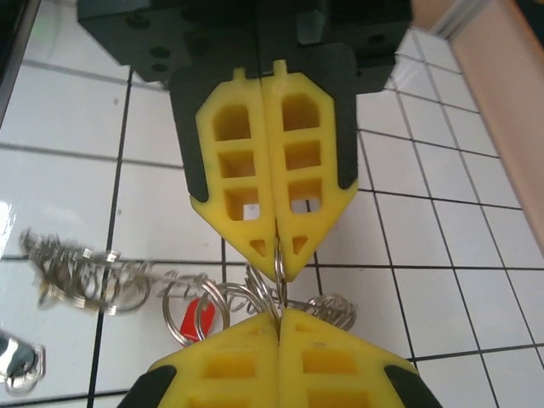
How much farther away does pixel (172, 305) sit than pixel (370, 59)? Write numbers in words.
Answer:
six inches
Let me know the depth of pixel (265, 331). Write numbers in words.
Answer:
three inches
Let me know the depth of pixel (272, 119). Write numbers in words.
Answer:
four inches
